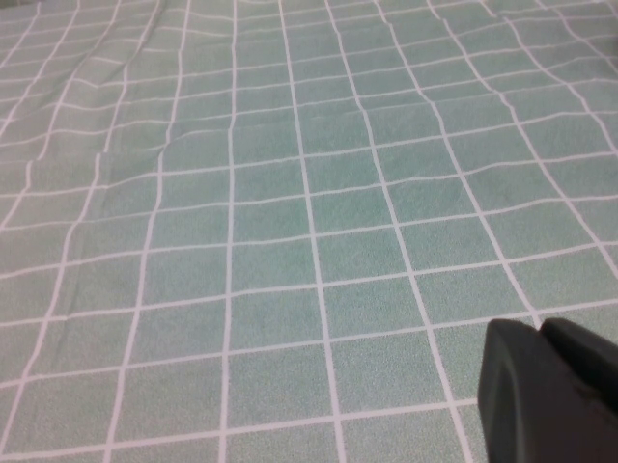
- From where the camera stands, is point (153, 16) or point (298, 168) closer?
= point (298, 168)
- Identify whichever of point (84, 368) and point (68, 39) lies farther from the camera.
= point (68, 39)
- Give me the range from the camera to point (370, 427). In mm, please.
= 237
